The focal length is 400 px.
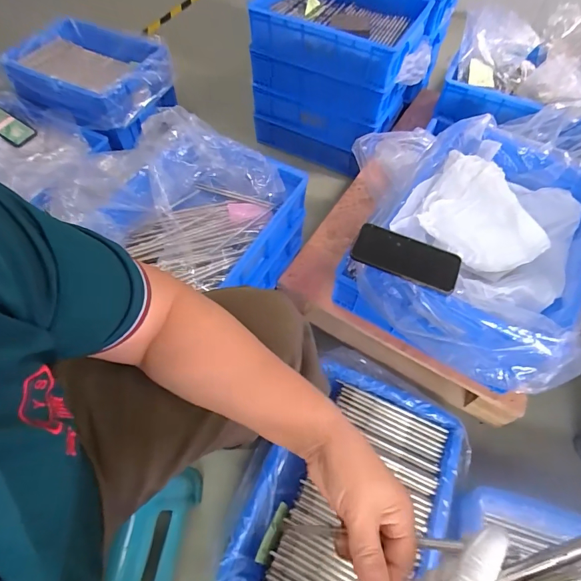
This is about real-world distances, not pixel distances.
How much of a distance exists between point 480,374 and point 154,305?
47.4 cm

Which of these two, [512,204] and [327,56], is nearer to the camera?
[512,204]

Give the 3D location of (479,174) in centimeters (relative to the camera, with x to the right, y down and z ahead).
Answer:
(30.4, -18.8, 62.2)

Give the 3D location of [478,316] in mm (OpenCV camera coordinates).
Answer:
(274, 36, 576)

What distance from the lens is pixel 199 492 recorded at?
0.782 metres

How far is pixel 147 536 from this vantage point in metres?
0.582

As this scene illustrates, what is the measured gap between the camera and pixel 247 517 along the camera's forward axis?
0.674 meters

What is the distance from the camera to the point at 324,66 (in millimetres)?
963

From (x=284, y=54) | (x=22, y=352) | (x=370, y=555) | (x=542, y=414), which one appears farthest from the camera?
(x=284, y=54)

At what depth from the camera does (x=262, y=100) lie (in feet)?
3.776

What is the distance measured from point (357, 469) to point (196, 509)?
0.562 meters

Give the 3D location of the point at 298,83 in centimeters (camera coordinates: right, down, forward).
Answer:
(2.2, -55.5, 103.3)

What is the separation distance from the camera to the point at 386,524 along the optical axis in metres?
0.323

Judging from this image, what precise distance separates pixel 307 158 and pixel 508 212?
748mm

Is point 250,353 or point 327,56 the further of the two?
point 327,56

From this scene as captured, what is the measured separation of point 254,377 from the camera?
0.362m

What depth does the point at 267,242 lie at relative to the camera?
0.777 meters

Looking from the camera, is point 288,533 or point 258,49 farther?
point 258,49

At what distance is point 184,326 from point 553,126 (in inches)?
37.06

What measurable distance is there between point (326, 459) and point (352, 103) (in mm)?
926

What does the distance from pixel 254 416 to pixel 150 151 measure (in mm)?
680

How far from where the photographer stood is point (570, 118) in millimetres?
857

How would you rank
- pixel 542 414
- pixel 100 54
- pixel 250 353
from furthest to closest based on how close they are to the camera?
pixel 100 54, pixel 542 414, pixel 250 353
